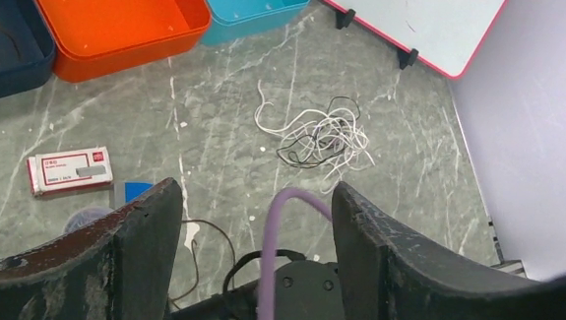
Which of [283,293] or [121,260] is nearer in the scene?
[121,260]

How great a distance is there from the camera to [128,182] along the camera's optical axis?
0.43m

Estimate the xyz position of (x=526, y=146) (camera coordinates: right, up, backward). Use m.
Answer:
(0.463, 0.027, -0.814)

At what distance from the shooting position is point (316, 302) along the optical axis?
0.27 metres

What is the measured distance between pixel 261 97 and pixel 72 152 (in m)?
0.26

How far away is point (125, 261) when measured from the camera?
92 millimetres

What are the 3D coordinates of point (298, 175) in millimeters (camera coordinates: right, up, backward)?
(21, -21, -590)

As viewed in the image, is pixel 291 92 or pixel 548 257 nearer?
pixel 291 92

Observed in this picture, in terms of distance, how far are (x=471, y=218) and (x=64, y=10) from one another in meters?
0.73

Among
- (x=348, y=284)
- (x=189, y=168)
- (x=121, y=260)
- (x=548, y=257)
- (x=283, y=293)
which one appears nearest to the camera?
(x=121, y=260)

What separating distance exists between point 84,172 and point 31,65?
0.368 ft

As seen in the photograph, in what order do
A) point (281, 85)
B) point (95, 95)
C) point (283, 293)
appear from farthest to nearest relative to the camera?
point (281, 85) → point (95, 95) → point (283, 293)

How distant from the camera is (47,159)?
15.85 inches

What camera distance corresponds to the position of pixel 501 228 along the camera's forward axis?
0.86 m

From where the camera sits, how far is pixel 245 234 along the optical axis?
0.52 m

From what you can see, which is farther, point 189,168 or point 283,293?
point 189,168

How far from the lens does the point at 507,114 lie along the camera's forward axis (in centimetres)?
84.1

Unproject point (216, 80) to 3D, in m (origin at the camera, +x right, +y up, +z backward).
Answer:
(-0.089, 0.106, -0.556)

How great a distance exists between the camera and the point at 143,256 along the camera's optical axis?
105 millimetres

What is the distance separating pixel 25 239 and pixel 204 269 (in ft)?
0.60

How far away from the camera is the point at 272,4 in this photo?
0.65m

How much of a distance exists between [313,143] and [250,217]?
0.16m

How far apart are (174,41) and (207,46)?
0.257 feet
